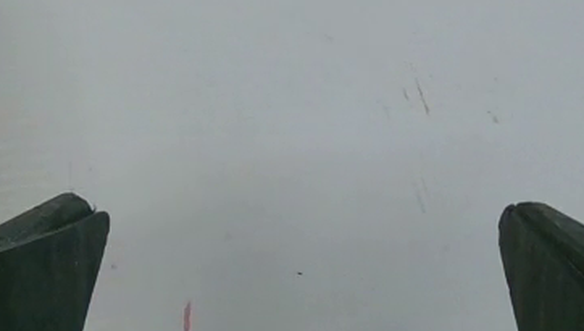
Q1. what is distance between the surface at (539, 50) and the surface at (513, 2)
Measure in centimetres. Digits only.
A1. 2.9

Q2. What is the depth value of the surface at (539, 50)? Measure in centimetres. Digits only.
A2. 34.1

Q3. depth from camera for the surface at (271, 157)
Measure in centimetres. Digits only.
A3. 28.2

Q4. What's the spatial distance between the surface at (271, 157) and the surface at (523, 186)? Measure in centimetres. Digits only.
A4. 11.3

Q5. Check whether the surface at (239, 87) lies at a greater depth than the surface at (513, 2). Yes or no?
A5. No.

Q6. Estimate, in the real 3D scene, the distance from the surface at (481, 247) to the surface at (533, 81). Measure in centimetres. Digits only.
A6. 9.4

